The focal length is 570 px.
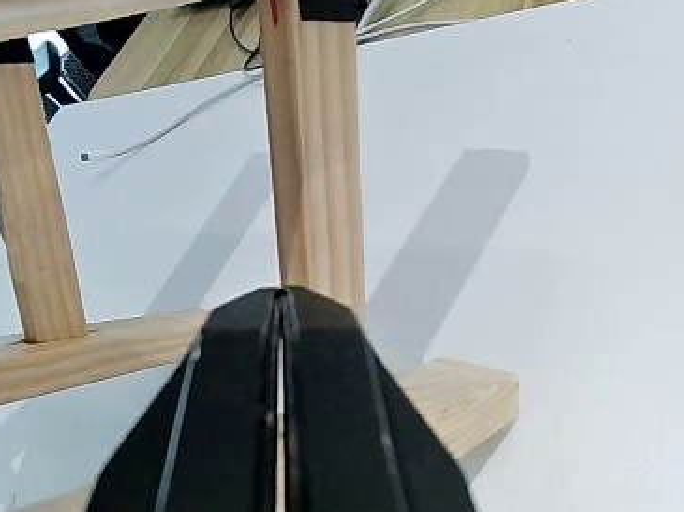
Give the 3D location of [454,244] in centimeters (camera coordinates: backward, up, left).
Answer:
(-30.9, 0.6, -5.9)

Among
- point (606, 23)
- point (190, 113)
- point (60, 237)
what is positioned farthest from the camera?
point (190, 113)

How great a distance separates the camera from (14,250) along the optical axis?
0.195 m

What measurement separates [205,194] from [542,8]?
26.3 cm

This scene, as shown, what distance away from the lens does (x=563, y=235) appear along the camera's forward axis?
28.6cm

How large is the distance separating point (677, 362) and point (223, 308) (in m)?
0.208

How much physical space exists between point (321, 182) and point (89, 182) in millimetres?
453

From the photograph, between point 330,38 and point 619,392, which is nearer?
point 330,38

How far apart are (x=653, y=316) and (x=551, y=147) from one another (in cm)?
11.0

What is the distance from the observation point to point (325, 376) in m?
0.075

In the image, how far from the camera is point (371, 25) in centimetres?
46.9

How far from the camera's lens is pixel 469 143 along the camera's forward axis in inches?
13.66

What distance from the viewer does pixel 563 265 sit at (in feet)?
0.910

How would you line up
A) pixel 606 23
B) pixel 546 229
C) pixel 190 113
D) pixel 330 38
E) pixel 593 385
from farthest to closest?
pixel 190 113 → pixel 606 23 → pixel 546 229 → pixel 593 385 → pixel 330 38

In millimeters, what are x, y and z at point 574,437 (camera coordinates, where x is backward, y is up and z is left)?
(-233, -71, -90)

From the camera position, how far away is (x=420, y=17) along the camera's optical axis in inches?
17.76

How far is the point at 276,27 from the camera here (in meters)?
0.132

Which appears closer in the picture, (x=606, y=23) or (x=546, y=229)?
(x=546, y=229)

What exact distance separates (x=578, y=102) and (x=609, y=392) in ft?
0.550

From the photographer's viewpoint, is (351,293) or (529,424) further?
(529,424)

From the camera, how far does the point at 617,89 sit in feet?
1.062

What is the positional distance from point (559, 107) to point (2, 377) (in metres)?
0.306

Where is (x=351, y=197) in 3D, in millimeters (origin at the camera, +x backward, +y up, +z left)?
(-150, 15, -2)
